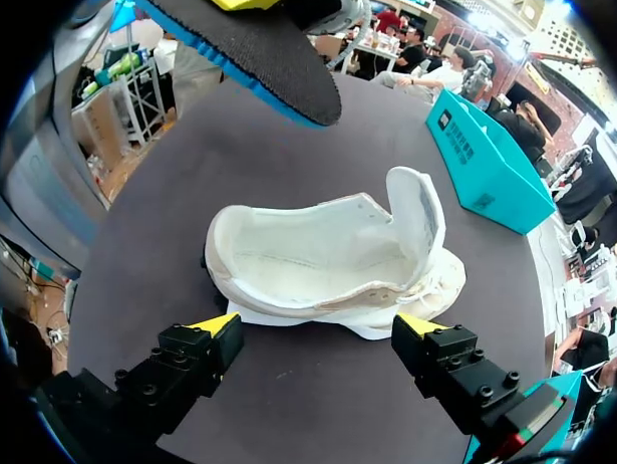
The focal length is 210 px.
**I need the actual distance from the spot at (212, 312) to the spot at (290, 67), not the on-screen one. (in mm) Number only.**
227

**Estimate, in the real 3D scene, the distance from the spot at (264, 267) to the spot at (240, 94). (in mm) Number only.**
490

**Please report the distance between the lens and the spot at (212, 312). (in mm) Number only.**
202

**camera to the spot at (290, 67) distance pls
(in mm) Number only.**
68

